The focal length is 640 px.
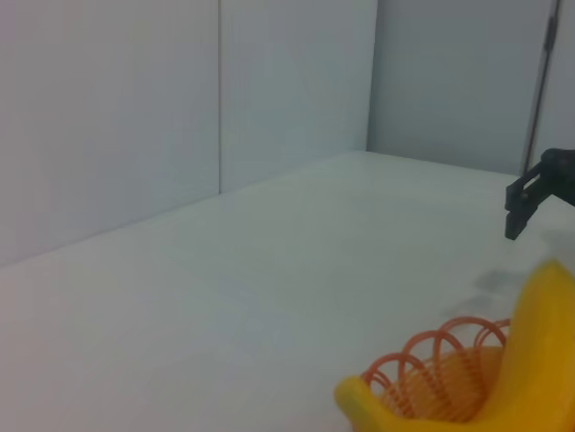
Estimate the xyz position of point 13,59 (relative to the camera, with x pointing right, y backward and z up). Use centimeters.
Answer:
(-20.7, -49.0, 11.8)

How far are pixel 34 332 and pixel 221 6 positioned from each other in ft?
1.30

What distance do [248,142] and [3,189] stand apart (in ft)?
1.05

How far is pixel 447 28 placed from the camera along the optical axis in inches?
37.24

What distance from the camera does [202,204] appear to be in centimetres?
71.5

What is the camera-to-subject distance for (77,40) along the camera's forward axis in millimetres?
536

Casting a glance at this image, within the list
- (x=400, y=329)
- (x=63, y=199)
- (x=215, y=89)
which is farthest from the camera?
(x=215, y=89)

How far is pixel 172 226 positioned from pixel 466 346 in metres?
0.32

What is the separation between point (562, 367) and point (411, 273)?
25.0 cm

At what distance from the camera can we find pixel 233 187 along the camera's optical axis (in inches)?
29.95

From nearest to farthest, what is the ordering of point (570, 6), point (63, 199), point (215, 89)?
point (63, 199), point (215, 89), point (570, 6)

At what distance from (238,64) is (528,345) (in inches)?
19.08

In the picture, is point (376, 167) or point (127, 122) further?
point (376, 167)

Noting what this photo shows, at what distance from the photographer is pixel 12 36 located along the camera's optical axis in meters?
0.49

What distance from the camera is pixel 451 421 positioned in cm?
33.3

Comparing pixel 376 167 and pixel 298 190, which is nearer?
pixel 298 190

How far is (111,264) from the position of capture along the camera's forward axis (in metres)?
0.55

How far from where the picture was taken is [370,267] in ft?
1.87

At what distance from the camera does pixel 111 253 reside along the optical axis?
0.57 metres

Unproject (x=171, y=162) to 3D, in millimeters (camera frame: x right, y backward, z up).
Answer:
(-120, -661, 55)

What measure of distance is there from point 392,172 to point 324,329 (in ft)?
1.60

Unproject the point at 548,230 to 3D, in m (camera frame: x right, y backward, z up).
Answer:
(0.279, -0.697, -0.016)

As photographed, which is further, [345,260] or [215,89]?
[215,89]
